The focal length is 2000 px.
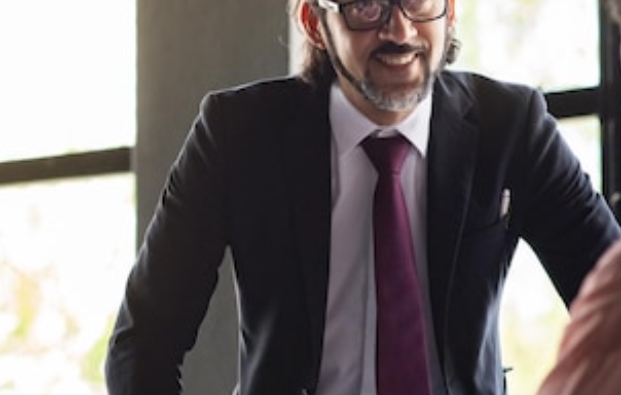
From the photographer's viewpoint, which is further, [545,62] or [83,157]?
[83,157]

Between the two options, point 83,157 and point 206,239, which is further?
point 83,157

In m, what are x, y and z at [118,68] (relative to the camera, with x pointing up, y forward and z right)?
(0.37, 5.76, -0.55)

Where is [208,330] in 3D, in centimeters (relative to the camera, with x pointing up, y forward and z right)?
(-32, 487, -25)

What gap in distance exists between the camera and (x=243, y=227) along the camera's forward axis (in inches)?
123

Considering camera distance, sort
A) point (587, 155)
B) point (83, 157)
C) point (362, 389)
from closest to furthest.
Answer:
point (362, 389), point (587, 155), point (83, 157)

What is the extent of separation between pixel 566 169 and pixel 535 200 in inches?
2.7

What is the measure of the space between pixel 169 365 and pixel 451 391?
457mm

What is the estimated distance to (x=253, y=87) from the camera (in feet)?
10.6

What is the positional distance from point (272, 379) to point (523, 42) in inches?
79.5

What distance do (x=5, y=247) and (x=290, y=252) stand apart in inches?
116

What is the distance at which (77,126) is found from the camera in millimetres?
5792

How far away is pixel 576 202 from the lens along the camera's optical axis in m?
3.15

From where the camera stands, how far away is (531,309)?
474cm

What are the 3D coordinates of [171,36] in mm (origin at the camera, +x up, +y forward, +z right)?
(408, 5049, -351)

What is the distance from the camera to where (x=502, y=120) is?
3.15m

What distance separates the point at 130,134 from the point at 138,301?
2607mm

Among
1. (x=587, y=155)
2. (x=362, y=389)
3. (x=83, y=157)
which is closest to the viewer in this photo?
(x=362, y=389)

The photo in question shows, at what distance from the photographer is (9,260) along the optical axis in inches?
230

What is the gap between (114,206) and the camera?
5716mm

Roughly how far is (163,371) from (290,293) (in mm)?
237

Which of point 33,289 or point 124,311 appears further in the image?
point 33,289

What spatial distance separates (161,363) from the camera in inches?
121
